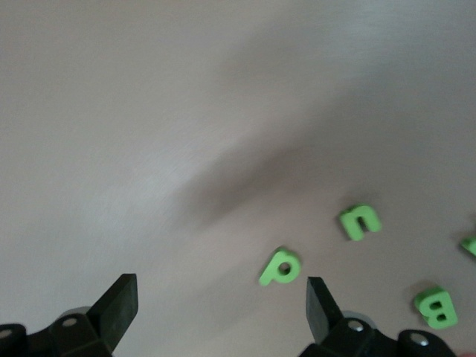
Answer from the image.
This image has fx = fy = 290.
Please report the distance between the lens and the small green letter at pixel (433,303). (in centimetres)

About 23.4 centimetres from the camera.

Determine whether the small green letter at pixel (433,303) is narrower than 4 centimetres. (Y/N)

Y

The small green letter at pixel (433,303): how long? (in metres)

I'd say 0.034 metres.

